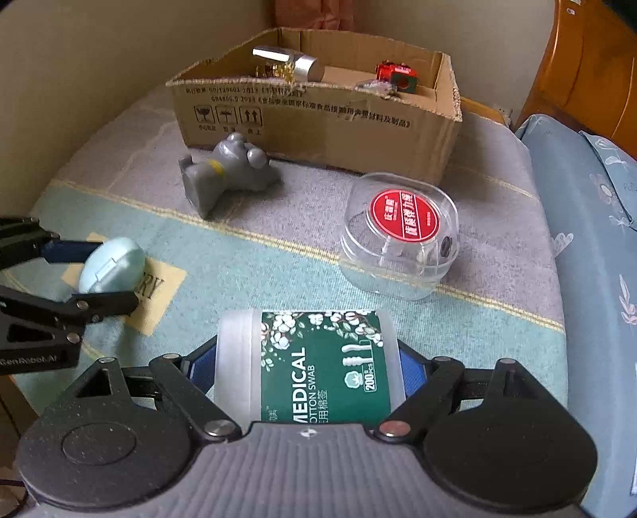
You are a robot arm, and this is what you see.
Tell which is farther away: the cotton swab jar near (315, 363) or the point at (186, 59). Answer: point at (186, 59)
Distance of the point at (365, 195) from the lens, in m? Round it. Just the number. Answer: 0.18
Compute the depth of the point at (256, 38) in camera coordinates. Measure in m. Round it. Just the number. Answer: 0.30
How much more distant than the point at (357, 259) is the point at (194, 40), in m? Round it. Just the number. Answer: 0.29
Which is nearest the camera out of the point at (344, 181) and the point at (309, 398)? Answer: point at (309, 398)
